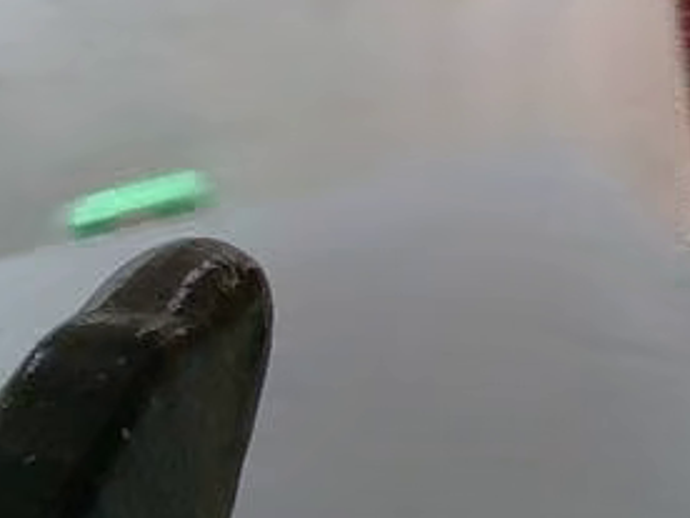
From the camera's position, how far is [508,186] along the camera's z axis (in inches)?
34.03

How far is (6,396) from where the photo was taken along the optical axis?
0.076 m

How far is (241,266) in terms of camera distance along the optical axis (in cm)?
10.5

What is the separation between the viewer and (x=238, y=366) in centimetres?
9.7

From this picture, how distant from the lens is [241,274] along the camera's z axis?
0.103 m

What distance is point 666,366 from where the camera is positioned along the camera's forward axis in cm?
45.3

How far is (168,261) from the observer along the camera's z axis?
0.099 m

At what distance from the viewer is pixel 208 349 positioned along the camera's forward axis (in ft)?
0.285

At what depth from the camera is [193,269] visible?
0.098m
